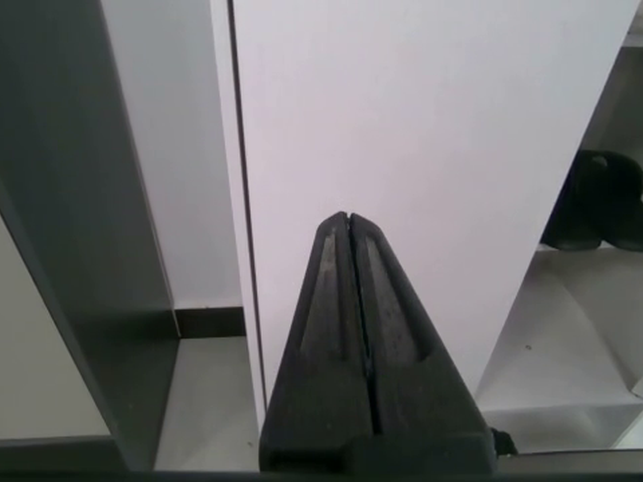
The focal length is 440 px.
Operator: What's the camera's distance to the surface at (93, 379), in inches? A rough figure will do.
Robot: 18 in
Operator: What's the camera's distance to the surface at (531, 206), in inches? A rough figure will do.
Robot: 14 in
Operator: What's the camera's distance to the surface at (64, 392), in inches? A rough figure will do.
Robot: 18 in
Operator: What's the camera's distance to the surface at (411, 31), in inches? A rough figure will do.
Robot: 10 in
Operator: What's the camera's distance to the surface at (489, 255), in inches? A rough figure will do.
Robot: 15 in
Operator: What's the camera's distance to the surface at (127, 380), in inches? A rough figure will do.
Robot: 21 in
